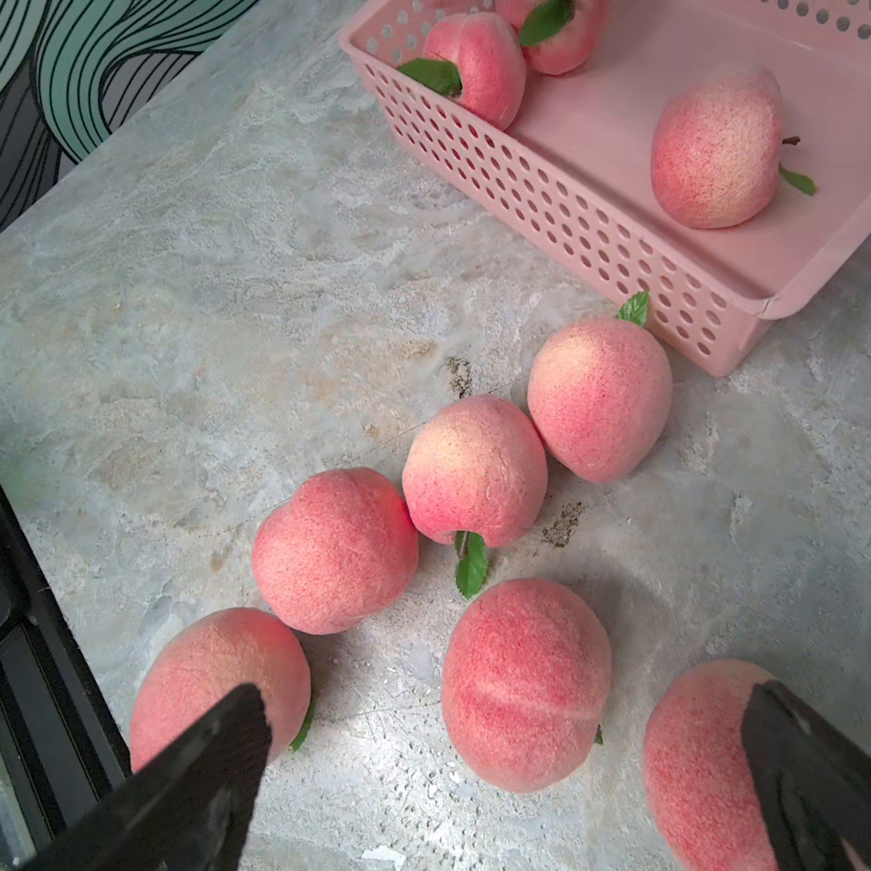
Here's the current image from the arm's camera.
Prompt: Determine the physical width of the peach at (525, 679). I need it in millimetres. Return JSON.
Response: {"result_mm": 67}

